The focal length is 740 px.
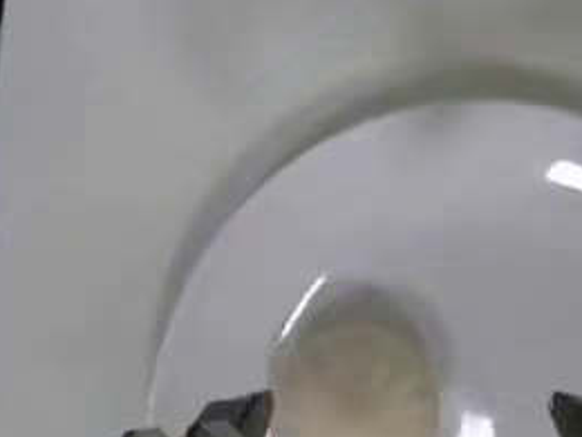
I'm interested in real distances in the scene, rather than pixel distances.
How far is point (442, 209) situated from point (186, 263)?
0.418 ft

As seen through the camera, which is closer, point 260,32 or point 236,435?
point 236,435

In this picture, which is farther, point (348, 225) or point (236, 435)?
point (348, 225)

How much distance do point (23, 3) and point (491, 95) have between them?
0.234m

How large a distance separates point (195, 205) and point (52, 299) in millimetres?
82

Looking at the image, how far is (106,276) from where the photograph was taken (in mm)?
368

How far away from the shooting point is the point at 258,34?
1.211 ft

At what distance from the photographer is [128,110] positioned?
1.216 feet

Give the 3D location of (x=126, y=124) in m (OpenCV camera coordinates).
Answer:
(-0.079, -0.046, 0.371)

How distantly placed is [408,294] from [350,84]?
10.8 cm

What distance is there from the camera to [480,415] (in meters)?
0.357

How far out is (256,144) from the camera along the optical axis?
1.205ft

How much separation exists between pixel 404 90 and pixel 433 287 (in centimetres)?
9.9

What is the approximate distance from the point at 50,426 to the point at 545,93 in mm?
294

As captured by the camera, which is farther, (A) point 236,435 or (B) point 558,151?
(B) point 558,151

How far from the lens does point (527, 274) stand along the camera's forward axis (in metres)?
0.355

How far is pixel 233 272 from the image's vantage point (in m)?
0.346

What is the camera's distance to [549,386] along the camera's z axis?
35.5cm

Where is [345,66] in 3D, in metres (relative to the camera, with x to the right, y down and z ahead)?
(0.028, -0.076, 0.367)

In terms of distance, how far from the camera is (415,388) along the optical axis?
35.7 centimetres

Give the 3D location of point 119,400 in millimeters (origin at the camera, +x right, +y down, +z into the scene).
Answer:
(-82, 88, 366)
